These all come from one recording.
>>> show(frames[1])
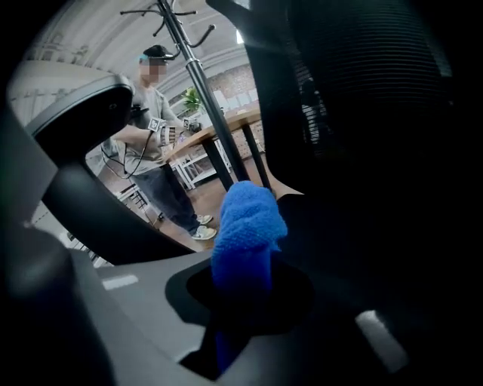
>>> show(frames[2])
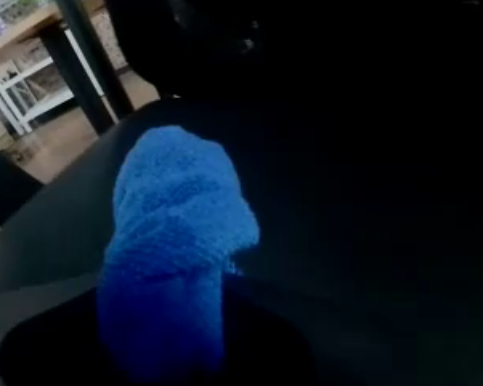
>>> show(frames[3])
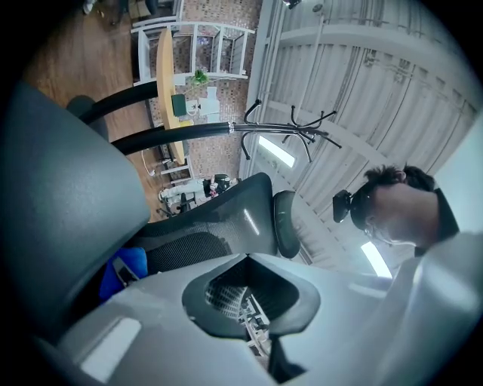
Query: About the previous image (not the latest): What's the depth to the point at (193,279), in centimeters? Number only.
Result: 7.4
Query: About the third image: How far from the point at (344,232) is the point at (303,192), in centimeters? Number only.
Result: 114.6
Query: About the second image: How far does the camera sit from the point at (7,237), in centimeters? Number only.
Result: 11.9
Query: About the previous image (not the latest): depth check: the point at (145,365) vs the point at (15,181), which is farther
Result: point at (15,181)
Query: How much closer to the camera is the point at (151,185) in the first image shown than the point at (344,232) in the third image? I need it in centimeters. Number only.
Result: 96.5
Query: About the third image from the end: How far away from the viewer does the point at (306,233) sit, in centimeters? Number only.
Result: 11.3
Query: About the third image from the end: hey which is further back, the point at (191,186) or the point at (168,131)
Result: point at (191,186)
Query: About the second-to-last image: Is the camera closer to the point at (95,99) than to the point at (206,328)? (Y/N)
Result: N
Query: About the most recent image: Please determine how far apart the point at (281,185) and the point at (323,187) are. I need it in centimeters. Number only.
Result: 103.7
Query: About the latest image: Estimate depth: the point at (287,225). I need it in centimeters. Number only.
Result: 50.0
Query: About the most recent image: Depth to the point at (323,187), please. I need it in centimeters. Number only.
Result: 188.0
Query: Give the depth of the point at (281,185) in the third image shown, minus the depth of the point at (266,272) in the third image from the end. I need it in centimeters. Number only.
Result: 268.3
